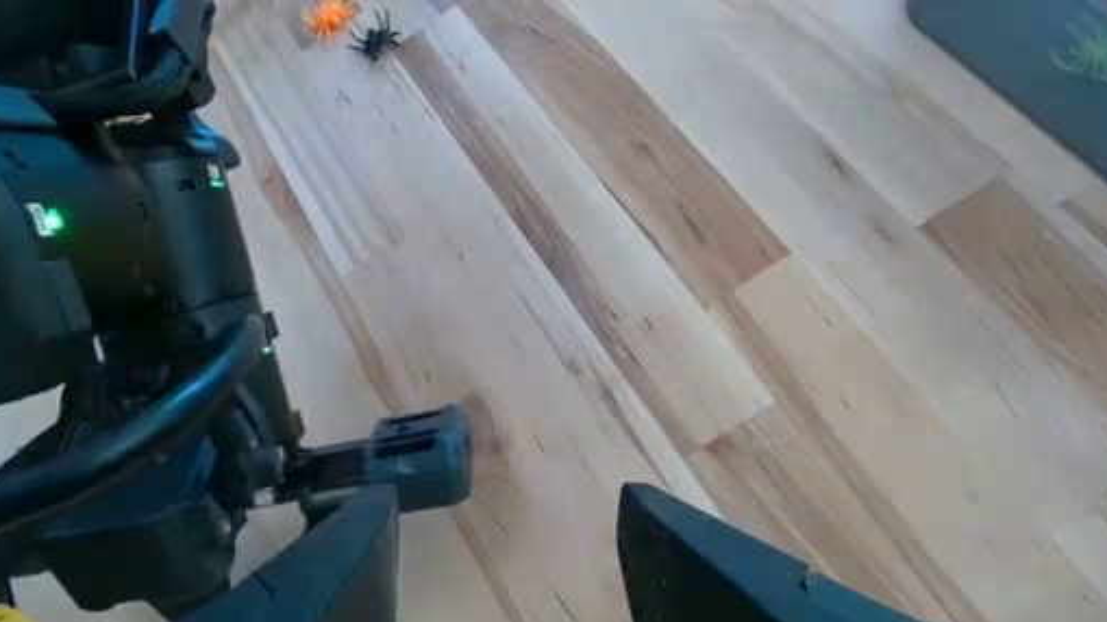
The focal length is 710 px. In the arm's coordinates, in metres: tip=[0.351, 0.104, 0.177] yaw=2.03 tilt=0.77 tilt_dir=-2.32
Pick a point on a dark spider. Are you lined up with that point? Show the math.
Dark spider: pixel (379, 40)
Where the gripper would land, going straight down: (635, 592)
Error right in the image ≈ -0.115 m
Error up in the image ≈ 0.306 m
Image right, in the arm's axes = (cos(yaw), sin(yaw)) = (cos(2.03), sin(2.03)) = (-0.443, 0.896)
Image up, in the arm's axes = (-sin(yaw), cos(yaw)) = (-0.896, -0.443)
Move = error right × image right + error up × image up = -0.115 × (-0.443, 0.896) + 0.306 × (-0.896, -0.443) = (-0.223, -0.239) m
New position = tip + move = (0.351, 0.104) + (-0.223, -0.239) = (0.128, -0.135) m
Distance to move = √((-0.223)² + (-0.239)²) = 0.327 m
Lined up (within 0.02 m)? 0.327 ≥ 0.02, so no
